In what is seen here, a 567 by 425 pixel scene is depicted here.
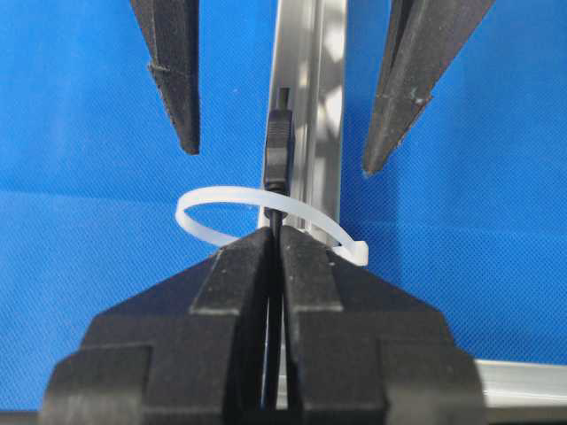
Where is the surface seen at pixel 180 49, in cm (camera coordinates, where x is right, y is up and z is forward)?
(-2.1, 3.6, 12.2)

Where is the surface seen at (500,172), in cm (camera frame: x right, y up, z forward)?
(9.5, 2.1, 24.9)

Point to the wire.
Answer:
(278,150)

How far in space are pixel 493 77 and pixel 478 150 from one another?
4.1 centimetres

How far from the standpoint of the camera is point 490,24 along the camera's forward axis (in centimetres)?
28.0

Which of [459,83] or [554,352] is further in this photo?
[459,83]

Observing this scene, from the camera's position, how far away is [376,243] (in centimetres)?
23.5

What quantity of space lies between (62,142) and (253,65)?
92 millimetres

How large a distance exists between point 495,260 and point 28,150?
0.663 feet

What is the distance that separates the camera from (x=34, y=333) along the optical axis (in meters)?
0.218

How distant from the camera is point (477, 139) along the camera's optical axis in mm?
256

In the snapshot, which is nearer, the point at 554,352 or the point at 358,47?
the point at 554,352

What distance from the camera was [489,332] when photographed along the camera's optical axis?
0.222 metres

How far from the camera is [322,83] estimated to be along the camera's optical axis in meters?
0.232

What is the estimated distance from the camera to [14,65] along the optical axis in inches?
10.46

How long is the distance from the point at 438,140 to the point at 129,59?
0.479 feet

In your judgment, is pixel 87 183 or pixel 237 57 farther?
pixel 237 57

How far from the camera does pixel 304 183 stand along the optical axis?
0.218 meters
